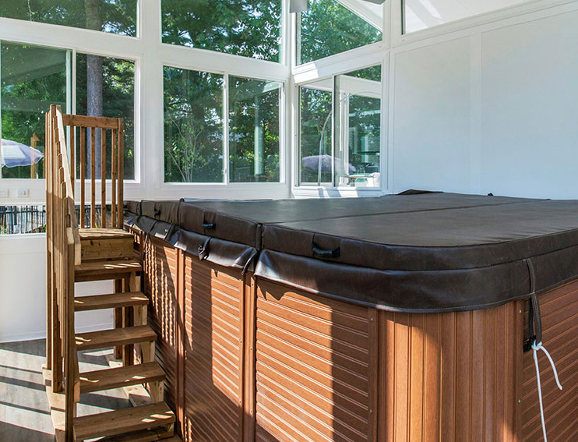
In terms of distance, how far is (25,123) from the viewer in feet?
17.4

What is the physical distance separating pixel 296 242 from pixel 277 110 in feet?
18.4

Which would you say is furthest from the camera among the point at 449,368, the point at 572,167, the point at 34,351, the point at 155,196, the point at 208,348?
the point at 155,196

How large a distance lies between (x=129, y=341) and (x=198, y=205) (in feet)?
2.96

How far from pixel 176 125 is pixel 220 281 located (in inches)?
165

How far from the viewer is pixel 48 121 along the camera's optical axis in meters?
3.76

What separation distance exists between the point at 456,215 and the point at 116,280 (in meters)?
2.66

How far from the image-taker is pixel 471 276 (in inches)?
55.0

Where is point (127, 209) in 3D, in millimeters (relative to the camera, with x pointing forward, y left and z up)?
(4288, 1289, 100)

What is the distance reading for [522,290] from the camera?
59.6 inches

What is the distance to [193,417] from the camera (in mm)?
2915

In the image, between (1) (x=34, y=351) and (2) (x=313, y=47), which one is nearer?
(1) (x=34, y=351)

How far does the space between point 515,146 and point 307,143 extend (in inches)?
123

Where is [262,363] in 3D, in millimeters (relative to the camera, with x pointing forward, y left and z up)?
(2100, 99, -557)

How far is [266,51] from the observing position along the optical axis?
6990 millimetres

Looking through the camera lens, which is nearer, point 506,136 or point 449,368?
point 449,368

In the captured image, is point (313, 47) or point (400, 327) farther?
point (313, 47)

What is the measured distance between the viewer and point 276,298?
78.2 inches

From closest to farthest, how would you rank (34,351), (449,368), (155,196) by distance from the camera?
(449,368)
(34,351)
(155,196)

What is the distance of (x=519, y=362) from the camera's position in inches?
60.0

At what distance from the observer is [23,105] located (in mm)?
5287

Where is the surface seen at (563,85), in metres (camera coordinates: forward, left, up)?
(4.10, -2.24, 1.11)

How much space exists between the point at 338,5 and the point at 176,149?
2.70 metres
